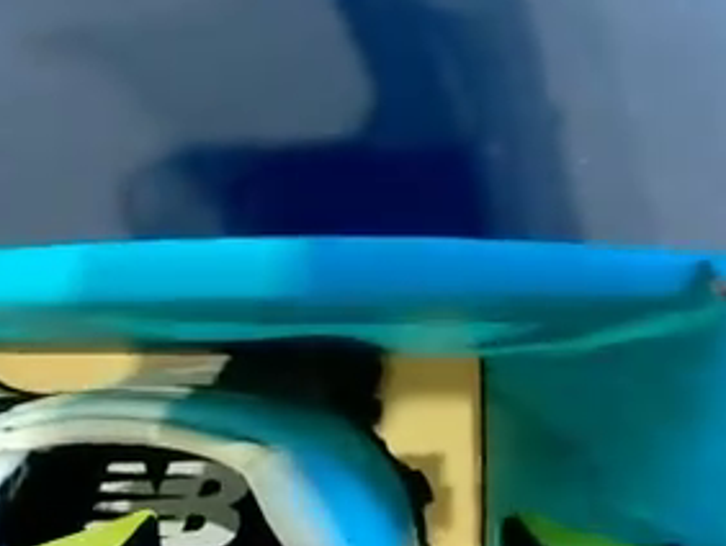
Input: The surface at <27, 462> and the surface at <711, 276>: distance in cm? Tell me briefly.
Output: The surface at <27, 462> and the surface at <711, 276> are 14.4 centimeters apart.
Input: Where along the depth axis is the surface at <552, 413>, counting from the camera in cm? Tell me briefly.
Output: The camera sees the surface at <552, 413> at a depth of 14.9 centimeters.
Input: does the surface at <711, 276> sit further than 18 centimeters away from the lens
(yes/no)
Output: No
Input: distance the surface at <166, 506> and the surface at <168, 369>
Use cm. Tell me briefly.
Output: Going straight from the surface at <166, 506> to the surface at <168, 369> covers 5.8 centimeters.
